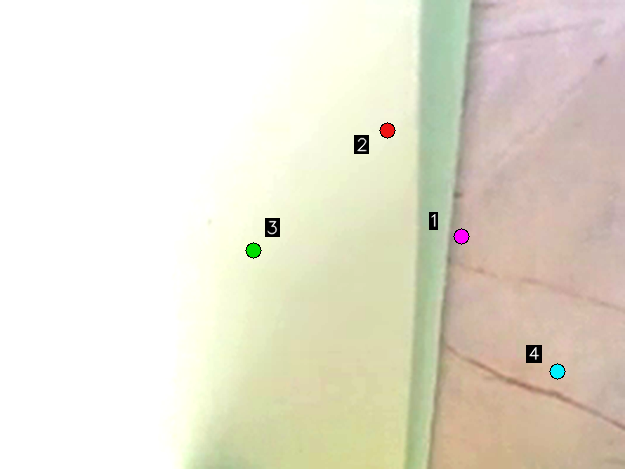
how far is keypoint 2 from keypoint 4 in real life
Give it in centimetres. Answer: 2.2 cm
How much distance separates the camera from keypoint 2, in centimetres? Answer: 6.9 cm
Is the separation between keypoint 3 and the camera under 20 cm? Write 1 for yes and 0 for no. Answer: 1
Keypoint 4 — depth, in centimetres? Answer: 7.2 cm
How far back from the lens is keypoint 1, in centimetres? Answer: 7.0 cm
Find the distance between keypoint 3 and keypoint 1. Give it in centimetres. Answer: 1.8 cm
